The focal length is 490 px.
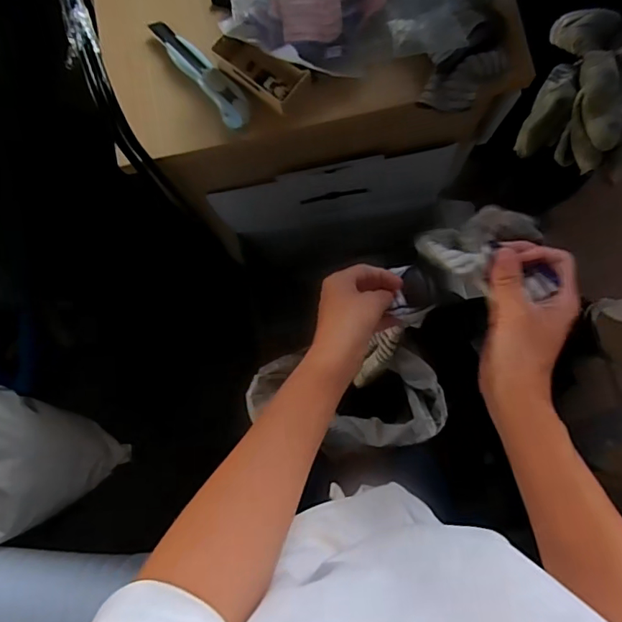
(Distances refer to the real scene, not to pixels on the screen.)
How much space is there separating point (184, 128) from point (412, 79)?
0.879 ft

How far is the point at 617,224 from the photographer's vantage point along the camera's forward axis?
1330 mm

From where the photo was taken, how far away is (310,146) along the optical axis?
68.0 cm

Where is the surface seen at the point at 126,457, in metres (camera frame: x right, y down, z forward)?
(-0.477, 0.379, 1.281)

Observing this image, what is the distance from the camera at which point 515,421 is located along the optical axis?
33.4cm

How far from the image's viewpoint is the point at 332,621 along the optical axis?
243 mm

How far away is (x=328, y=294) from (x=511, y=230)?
151mm

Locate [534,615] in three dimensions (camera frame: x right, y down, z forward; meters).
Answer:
(0.106, 0.145, 0.236)

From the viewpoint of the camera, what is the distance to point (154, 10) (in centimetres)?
59.9

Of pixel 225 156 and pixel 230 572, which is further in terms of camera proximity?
pixel 225 156

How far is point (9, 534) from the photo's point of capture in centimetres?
111.4

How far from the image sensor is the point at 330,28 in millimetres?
516

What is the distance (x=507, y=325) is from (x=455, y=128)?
0.420 meters

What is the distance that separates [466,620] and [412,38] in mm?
512

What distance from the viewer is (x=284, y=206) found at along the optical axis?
3.117 feet

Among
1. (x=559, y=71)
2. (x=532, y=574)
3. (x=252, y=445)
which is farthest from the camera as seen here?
(x=559, y=71)

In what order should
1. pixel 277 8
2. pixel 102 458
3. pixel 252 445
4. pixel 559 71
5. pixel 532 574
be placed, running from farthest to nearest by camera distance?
pixel 102 458
pixel 277 8
pixel 559 71
pixel 252 445
pixel 532 574

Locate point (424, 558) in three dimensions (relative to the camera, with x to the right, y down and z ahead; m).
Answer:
(0.070, 0.151, 0.302)

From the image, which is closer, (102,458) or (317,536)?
(317,536)

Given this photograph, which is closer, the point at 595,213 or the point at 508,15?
the point at 508,15

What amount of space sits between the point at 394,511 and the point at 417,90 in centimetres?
45.7

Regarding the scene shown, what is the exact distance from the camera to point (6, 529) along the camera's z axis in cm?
110.5

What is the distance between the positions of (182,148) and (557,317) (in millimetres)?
437
